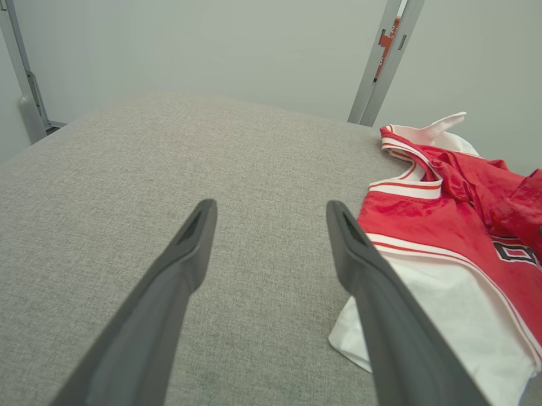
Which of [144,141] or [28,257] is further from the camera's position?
[144,141]

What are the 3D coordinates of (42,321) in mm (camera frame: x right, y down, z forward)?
(-141, 73, 162)

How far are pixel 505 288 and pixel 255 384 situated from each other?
7.93 inches

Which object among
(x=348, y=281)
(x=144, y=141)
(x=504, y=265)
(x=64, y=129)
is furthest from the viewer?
(x=64, y=129)

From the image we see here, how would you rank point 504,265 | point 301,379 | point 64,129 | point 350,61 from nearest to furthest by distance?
point 301,379 → point 504,265 → point 64,129 → point 350,61

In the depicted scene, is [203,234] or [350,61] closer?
[203,234]

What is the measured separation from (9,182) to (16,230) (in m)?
0.074

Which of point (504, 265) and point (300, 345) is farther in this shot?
point (504, 265)

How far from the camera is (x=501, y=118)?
74.9 centimetres

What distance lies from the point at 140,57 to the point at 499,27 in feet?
2.951

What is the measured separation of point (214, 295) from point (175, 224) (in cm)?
7.1

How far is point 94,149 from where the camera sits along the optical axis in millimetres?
293

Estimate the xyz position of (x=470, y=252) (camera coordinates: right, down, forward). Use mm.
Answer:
(160, 40, 225)

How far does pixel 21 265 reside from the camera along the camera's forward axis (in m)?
0.182

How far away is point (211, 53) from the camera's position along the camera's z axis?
71.2cm

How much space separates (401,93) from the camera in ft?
2.414

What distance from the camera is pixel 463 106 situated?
0.739 metres

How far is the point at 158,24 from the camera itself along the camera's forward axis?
0.677m

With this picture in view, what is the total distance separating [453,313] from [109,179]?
304 millimetres

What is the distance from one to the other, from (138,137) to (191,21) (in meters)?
0.518

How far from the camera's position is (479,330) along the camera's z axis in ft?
0.622

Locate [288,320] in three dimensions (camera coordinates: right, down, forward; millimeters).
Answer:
(11, 78, 187)

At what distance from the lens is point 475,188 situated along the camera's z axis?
289 mm
